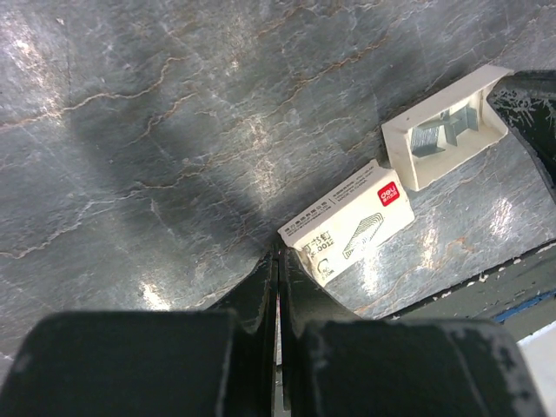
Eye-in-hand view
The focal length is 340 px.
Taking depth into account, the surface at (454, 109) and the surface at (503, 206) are 4 inches apart.
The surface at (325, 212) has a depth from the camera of 5 inches.
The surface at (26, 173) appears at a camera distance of 4 inches.
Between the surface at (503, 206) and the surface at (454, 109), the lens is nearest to the surface at (454, 109).
